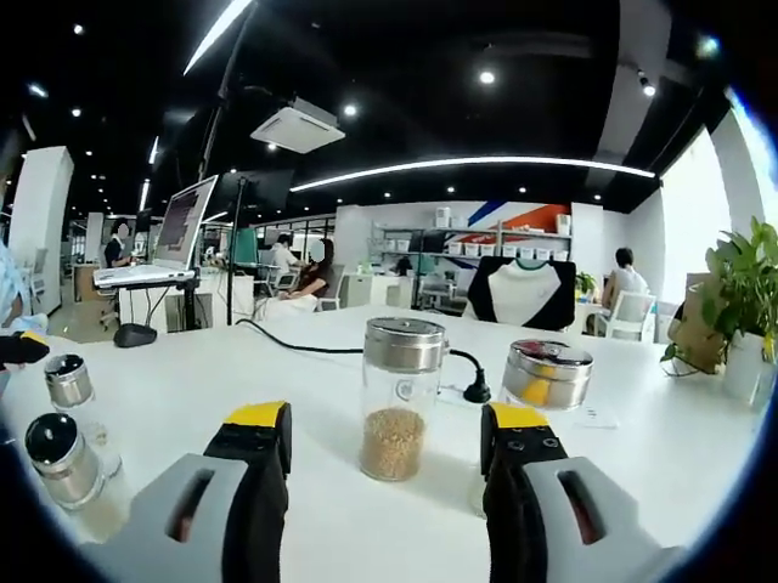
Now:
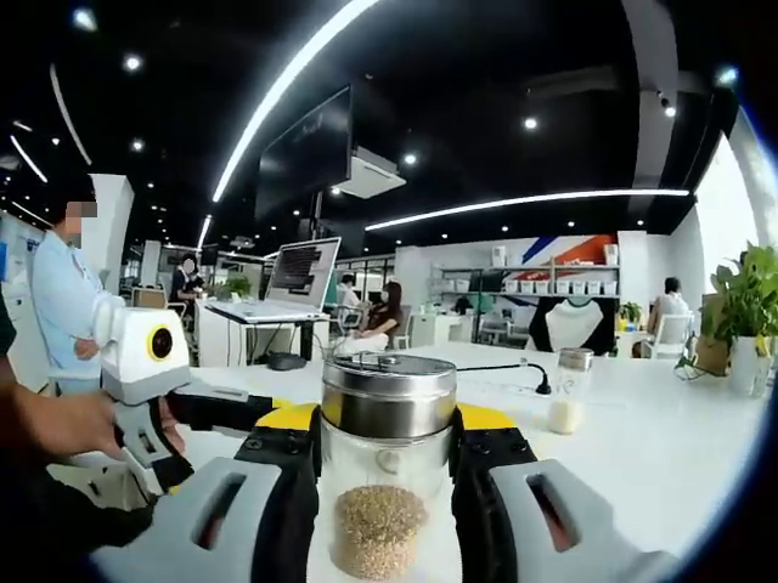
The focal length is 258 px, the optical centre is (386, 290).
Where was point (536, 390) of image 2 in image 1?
[465, 392]
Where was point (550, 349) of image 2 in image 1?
[493, 317]
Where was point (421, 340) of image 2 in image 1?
[356, 301]
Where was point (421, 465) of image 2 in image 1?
moved
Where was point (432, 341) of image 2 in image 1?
[368, 302]
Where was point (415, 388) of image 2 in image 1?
moved
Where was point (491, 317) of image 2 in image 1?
[432, 279]
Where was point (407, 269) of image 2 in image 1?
[348, 228]
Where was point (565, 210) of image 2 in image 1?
[518, 175]
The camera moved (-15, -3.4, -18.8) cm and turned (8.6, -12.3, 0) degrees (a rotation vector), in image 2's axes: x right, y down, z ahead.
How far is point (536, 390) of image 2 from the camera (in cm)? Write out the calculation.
Same point in image 1: (465, 392)
Lens distortion: too large to triangulate
Depth by eye ~ 43.7 cm
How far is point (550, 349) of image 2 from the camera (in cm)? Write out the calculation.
Same point in image 1: (493, 317)
Lens distortion: too large to triangulate
Depth by eye ~ 98.0 cm
